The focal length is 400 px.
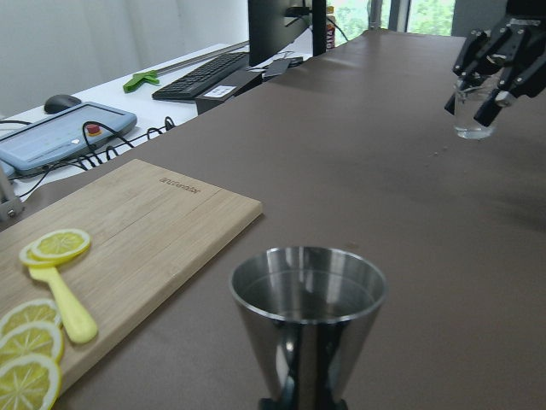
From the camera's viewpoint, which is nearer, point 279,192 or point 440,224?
point 440,224

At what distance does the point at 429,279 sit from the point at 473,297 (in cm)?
4.1

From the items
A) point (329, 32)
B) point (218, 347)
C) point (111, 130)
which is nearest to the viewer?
point (218, 347)

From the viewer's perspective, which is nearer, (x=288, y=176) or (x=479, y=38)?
(x=479, y=38)

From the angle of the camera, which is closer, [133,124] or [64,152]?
[64,152]

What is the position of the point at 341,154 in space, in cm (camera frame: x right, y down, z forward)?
(10.5, -8.2, 61.2)

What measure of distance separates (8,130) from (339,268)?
3.709 ft

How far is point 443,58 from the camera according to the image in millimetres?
994

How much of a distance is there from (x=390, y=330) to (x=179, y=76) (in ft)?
3.995

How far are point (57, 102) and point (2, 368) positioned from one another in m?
1.004

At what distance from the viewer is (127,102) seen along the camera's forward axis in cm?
115.8

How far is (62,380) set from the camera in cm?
30.7

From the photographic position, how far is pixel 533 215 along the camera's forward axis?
1.513 ft

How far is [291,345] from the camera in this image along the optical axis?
0.106m

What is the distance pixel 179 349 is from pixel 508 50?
44.1 cm

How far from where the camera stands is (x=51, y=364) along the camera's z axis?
307mm

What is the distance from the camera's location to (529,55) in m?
0.401

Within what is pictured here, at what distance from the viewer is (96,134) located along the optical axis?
0.902 meters

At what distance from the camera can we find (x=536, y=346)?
323 mm

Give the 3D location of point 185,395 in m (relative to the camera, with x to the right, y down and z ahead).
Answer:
(-0.068, 0.146, 0.307)

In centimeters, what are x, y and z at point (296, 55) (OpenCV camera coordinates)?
(7.9, -52.2, 137.0)

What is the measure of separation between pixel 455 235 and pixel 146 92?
41.69 inches

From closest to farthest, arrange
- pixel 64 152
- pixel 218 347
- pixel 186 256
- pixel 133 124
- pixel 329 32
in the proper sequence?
pixel 218 347 → pixel 186 256 → pixel 64 152 → pixel 133 124 → pixel 329 32
